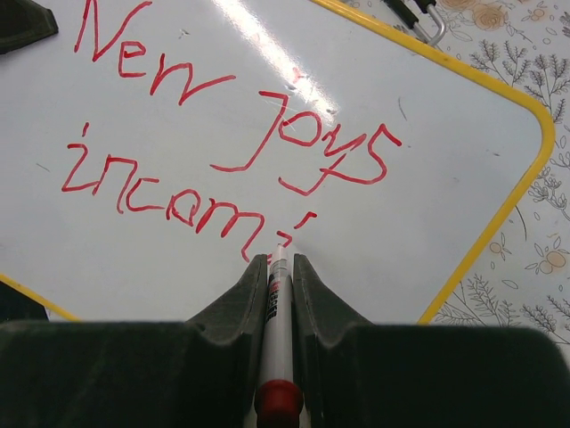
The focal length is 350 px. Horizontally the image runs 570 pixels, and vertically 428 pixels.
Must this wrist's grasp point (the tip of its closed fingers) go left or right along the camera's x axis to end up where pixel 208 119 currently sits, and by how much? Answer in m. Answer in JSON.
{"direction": "left", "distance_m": 0.044}

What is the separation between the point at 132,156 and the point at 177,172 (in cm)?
3.3

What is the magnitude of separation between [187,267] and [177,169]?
63 millimetres

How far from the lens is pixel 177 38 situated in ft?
0.668

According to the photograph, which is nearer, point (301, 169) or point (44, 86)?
point (301, 169)

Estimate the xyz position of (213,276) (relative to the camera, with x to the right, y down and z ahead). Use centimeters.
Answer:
(-4.7, 3.8, 22.7)

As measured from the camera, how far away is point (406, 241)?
20.0 cm

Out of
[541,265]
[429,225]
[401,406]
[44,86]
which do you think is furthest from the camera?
[541,265]

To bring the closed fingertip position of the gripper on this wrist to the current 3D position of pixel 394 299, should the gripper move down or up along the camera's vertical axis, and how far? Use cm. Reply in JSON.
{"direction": "down", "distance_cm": 2.9}

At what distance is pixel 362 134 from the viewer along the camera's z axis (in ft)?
0.641

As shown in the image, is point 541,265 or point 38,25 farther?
point 541,265

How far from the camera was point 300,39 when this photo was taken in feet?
0.630

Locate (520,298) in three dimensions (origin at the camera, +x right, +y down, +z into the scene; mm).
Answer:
(180, 61, 265)

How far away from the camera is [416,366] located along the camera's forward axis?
3.2 centimetres

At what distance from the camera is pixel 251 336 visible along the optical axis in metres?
0.073

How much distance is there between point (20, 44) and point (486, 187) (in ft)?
0.960

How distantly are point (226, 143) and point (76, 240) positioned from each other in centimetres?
13.3

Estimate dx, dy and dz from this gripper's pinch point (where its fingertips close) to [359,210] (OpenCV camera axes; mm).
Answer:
(44, -23, 53)

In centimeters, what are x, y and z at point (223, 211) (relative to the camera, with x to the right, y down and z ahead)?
(-3.8, -0.4, 21.9)

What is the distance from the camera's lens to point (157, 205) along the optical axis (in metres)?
0.227

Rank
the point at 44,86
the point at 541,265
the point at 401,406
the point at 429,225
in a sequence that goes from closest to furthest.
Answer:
1. the point at 401,406
2. the point at 429,225
3. the point at 44,86
4. the point at 541,265

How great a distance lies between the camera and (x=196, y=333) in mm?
40

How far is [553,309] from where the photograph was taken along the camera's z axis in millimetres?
258

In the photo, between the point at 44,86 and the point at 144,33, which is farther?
the point at 44,86

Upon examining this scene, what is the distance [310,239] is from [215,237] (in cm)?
6.1

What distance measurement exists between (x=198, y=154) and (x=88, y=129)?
0.256 ft

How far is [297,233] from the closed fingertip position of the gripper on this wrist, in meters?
0.064
